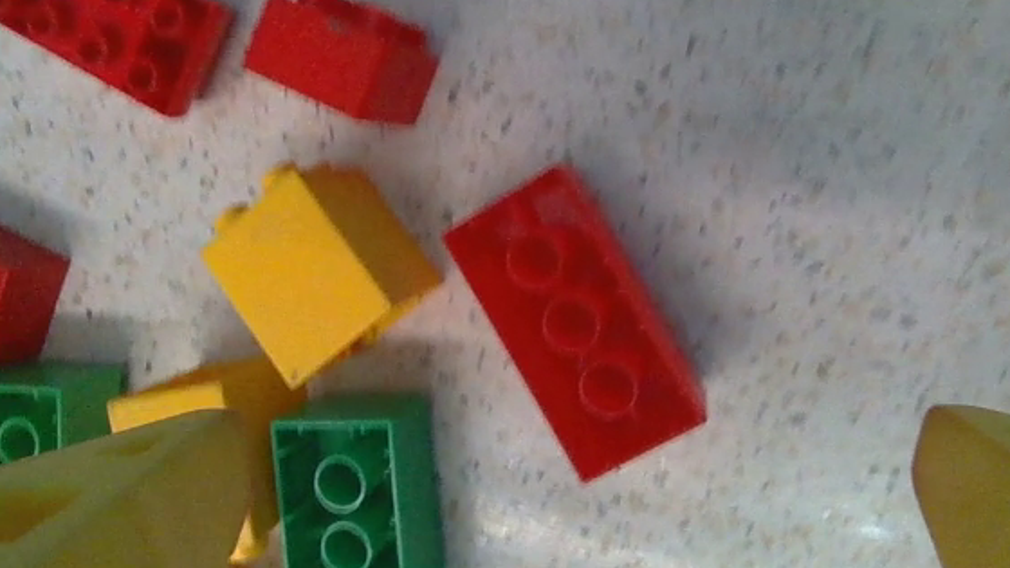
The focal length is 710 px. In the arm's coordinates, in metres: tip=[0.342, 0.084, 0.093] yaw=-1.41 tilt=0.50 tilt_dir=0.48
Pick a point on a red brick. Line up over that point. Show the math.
Red brick: pixel (572, 320)
Going straight down, the gripper lands at: (626, 345)
Error right in the image ≈ -0.012 m
Error up in the image ≈ 0.005 m
Image right, in the arm's axes = (cos(yaw), sin(yaw)) = (cos(-1.41), sin(-1.41)) = (0.160, -0.987)
Image up, in the arm's axes = (-sin(yaw), cos(yaw)) = (0.987, 0.160)
Move = error right * image right + error up * image up = -0.012 * (0.160, -0.987) + 0.005 * (0.987, 0.160) = (0.003, 0.013) m
New position = tip + move = (0.342, 0.084) + (0.003, 0.013) = (0.345, 0.097) m
Length of the move = sqrt(0.003^2 + 0.013^2) = 0.013 m
Lined up before moving (within 0.02 m)? 0.013 < 0.02, so yes
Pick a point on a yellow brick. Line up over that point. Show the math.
Yellow brick: pixel (318, 265)
Going straight down, the gripper lands at: (626, 345)
Error right in the image ≈ -0.068 m
Error up in the image ≈ 0.017 m
Image right, in the arm's axes = (cos(yaw), sin(yaw)) = (cos(-1.41), sin(-1.41)) = (0.160, -0.987)
Image up, in the arm's axes = (-sin(yaw), cos(yaw)) = (0.987, 0.160)
Move = error right * image right + error up * image up = -0.068 * (0.160, -0.987) + 0.017 * (0.987, 0.160) = (0.006, 0.070) m
New position = tip + move = (0.342, 0.084) + (0.006, 0.070) = (0.348, 0.154) m
Length of the move = sqrt(0.006^2 + 0.070^2) = 0.070 m
Lined up before moving (within 0.02 m)? 0.070 >= 0.02, so no
